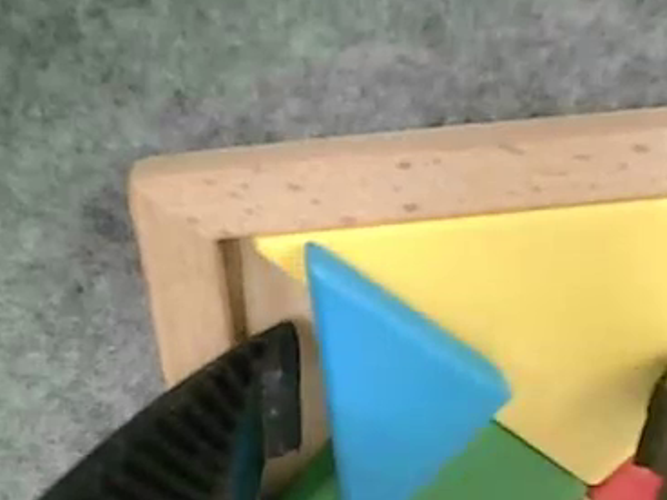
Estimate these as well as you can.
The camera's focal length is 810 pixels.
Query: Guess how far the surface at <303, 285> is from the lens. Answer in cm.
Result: Somewhere near 11.9 centimetres.
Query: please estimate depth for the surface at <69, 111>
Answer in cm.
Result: That's 10.8 centimetres.
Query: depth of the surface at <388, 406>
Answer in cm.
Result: 11.8 centimetres or so.
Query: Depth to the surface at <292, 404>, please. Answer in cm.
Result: 11.4 centimetres.
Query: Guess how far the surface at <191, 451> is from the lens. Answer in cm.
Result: The depth is 9.8 centimetres.
